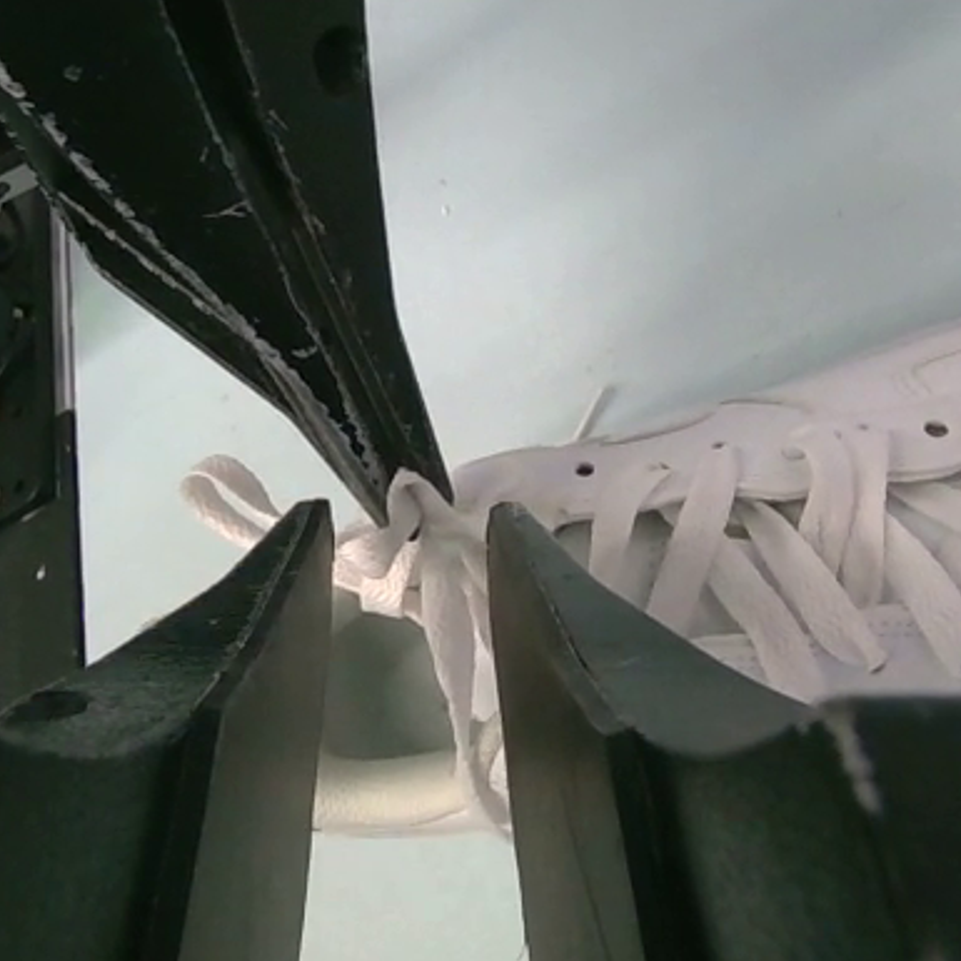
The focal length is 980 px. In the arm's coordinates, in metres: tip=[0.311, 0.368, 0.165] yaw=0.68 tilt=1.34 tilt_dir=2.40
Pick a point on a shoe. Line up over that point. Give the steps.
Shoe: at (957, 512)
Where the gripper would land: (714, 647)
Error right in the image ≈ 0.069 m
Error up in the image ≈ 0.006 m
Image right, in the arm's axes = (cos(yaw), sin(yaw)) = (cos(0.68), sin(0.68)) = (0.778, 0.629)
Image up, in the arm's axes = (-sin(yaw), cos(yaw)) = (-0.629, 0.778)
Move = error right × image right + error up × image up = 0.069 × (0.778, 0.629) + 0.006 × (-0.629, 0.778) = (0.050, 0.048) m
Goal = tip + move = (0.311, 0.368) + (0.050, 0.048) = (0.361, 0.416) m
Length of the move = √(0.050² + 0.048²) = 0.069 m
Already lined up (within 0.02 m)? 0.069 ≥ 0.02, so no
